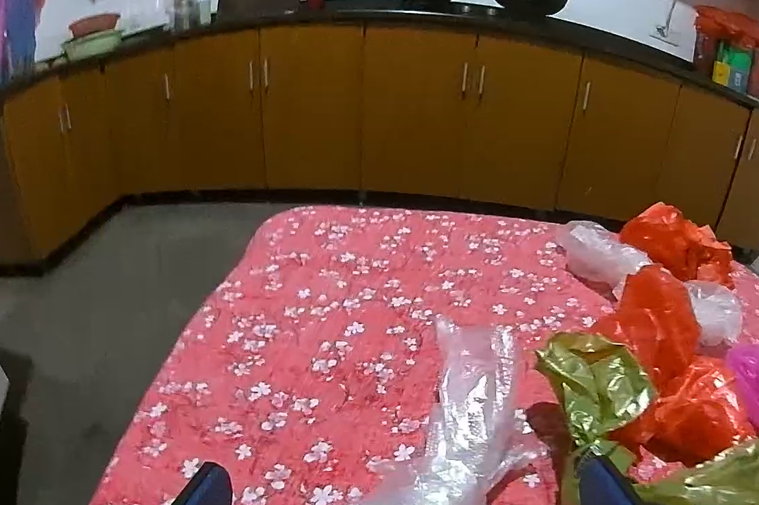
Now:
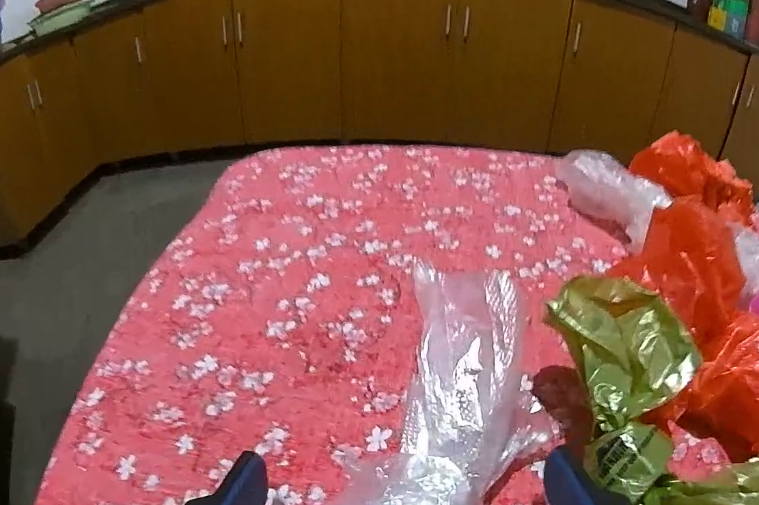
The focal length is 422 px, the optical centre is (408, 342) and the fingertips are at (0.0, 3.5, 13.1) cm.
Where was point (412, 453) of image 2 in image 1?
[434, 456]
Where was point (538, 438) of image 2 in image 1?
[529, 455]
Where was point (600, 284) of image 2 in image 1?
[578, 339]
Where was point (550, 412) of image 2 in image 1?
[540, 438]
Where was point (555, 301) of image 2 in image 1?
[542, 351]
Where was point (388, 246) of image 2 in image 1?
[411, 302]
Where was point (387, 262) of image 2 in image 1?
[411, 315]
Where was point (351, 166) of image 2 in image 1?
[378, 227]
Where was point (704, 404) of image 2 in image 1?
[669, 430]
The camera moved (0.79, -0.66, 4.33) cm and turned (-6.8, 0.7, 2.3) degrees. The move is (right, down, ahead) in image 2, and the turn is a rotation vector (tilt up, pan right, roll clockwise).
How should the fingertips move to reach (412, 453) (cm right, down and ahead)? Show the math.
Same point in image 1: (434, 456)
Lens distortion: small
With the camera's turn undone = (434, 456) rotated by (6.8, -0.7, -2.3) degrees = (432, 403)
Disparity in y = 403 - 453 = -50 px
Pixels from centre = 403 - 342 = 61 px
Depth = (focal length × move down - pixels from centre × move ahead) / disparity = (422 × (-0.66) - 61 × 4.33) / (-50) = (-278.52 - 264.13) / (-50) = -542.65 / (-50) = 10.9 cm
Right of the camera = (x - centre x) × depth / focal length = (412 - 408) × 10.9 / 422 = 0.1 cm
Down from the camera = (y - centre y) × depth / focal length = (453 - 342) × 10.9 / 422 = 2.9 cm
From the fingertips = (right, down, depth) - fingertips = (0.1, 2.9, 10.9) - (0.0, 3.5, 13.1) = (0.1, -0.6, -2.2) cm
Is that point where the fingertips would close? maybe
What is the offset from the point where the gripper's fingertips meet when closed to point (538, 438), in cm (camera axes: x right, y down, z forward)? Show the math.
Same point in image 1: (529, 455)
Lens distortion: small
With the camera's turn undone = (529, 455) rotated by (6.8, -0.7, -2.3) degrees = (524, 398)
Disparity in y = 398 - 438 = -40 px
Pixels from centre = 398 - 342 = 56 px
Depth = (focal length × move down - pixels from centre × move ahead) / disparity = (422 × (-0.66) - 56 × 4.33) / (-40) = (-278.52 - 242.48) / (-40) = -521 / (-40) = 13.0 cm
Right of the camera ≈ 4.2 cm
Down from the camera ≈ 3.1 cm
From the fingertips = (right, down, depth) - fingertips = (4.2, 3.1, 13.0) - (0.0, 3.5, 13.1) = (4.2, -0.4, -0.1) cm
Is that point where the fingertips would close? maybe
